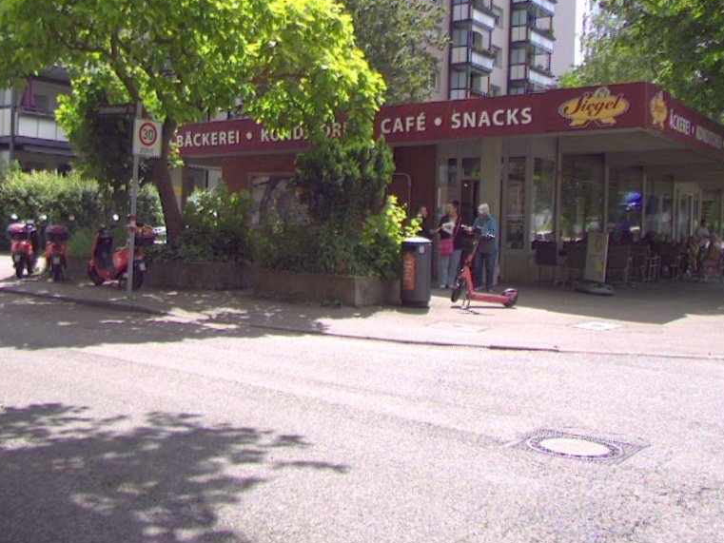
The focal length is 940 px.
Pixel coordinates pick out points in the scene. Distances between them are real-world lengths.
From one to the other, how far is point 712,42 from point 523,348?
43.7 ft

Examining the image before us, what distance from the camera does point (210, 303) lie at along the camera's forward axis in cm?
1489

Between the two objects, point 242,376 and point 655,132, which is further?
point 655,132

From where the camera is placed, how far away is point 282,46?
14401 millimetres

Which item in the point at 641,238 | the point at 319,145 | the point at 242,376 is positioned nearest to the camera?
the point at 242,376

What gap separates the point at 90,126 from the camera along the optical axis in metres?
19.5

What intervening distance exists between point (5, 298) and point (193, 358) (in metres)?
6.34

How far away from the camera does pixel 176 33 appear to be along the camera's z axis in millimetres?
14173

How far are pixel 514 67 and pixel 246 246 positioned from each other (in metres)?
57.8

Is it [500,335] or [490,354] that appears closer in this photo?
[490,354]

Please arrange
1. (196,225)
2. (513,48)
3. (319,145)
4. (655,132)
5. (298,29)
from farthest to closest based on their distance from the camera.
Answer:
1. (513,48)
2. (655,132)
3. (319,145)
4. (196,225)
5. (298,29)

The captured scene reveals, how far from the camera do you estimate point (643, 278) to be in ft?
77.5

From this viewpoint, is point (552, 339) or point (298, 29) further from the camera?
point (298, 29)

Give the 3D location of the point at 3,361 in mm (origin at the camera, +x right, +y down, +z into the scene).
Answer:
(-3527, 881, 8934)

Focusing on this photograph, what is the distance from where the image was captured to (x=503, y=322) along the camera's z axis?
1416 centimetres

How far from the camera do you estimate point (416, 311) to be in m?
14.8

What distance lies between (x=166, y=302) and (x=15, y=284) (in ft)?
12.1

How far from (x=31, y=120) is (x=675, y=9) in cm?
2122

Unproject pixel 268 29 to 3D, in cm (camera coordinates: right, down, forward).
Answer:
(-148, -371, 1498)

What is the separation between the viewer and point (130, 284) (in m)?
16.7

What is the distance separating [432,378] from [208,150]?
15.0 metres

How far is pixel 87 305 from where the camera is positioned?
47.2 ft

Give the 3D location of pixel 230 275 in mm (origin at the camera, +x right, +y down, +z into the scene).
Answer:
(-2391, 71, 17196)
